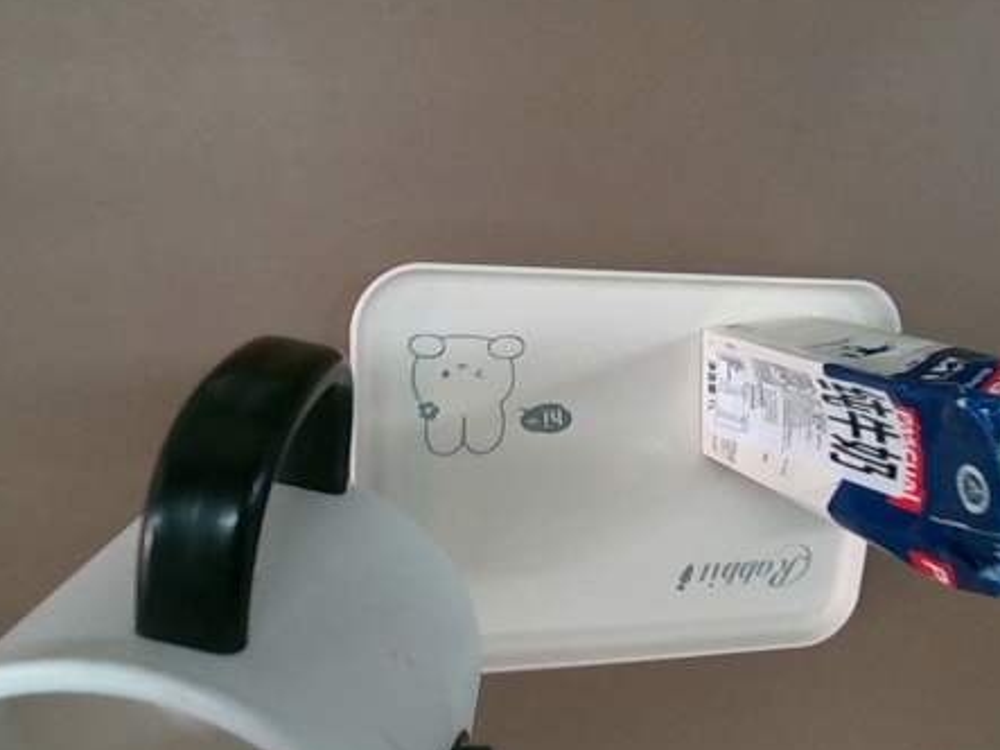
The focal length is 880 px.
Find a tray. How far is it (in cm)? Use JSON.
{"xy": [603, 559], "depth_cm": 49.0}
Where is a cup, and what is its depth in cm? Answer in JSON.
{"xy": [217, 678], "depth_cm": 11.5}
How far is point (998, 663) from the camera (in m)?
0.584
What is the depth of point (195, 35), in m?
0.378
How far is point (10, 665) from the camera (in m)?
0.115
